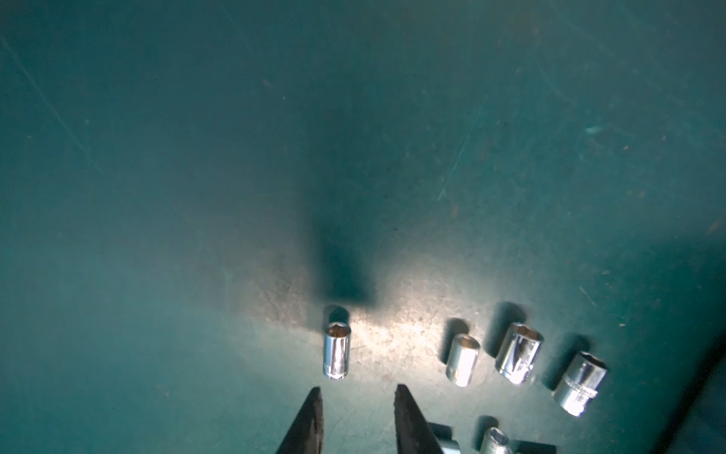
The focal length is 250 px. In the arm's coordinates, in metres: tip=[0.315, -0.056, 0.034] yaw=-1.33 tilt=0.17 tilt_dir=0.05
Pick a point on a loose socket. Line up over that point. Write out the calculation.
Loose socket: pixel (336, 351)
Where the gripper would land: (358, 339)
Gap right in the picture ≈ -0.010 m
Gap up in the picture ≈ 0.002 m
Picture right, in the arm's axes = (cos(yaw), sin(yaw)) = (cos(-1.33), sin(-1.33)) = (0.238, -0.971)
Picture up, in the arm's axes = (-sin(yaw), cos(yaw)) = (0.971, 0.238)
Move = gap right * picture right + gap up * picture up = -0.010 * (0.238, -0.971) + 0.002 * (0.971, 0.238) = (0.000, 0.010) m
Target = tip + move = (0.315, -0.056) + (0.000, 0.010) = (0.315, -0.046) m
Length of the move = sqrt(0.000^2 + 0.010^2) = 0.010 m
Lined up to begin with (within 0.02 m)? 0.010 < 0.02, so yes
